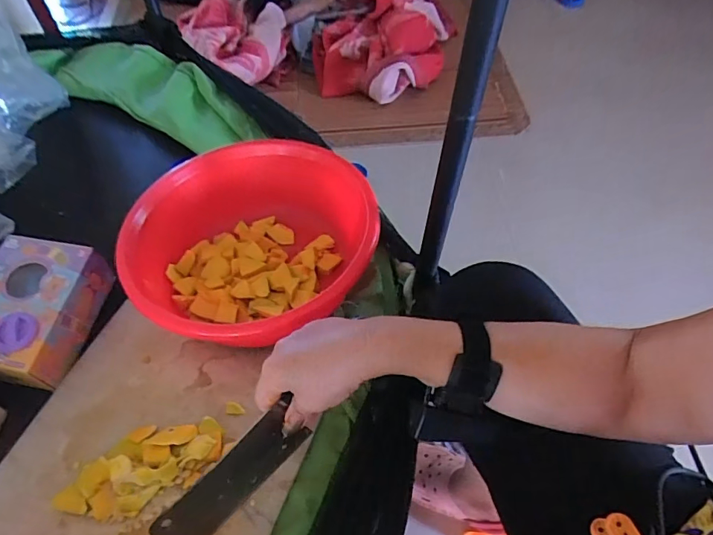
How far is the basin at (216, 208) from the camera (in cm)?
58.4
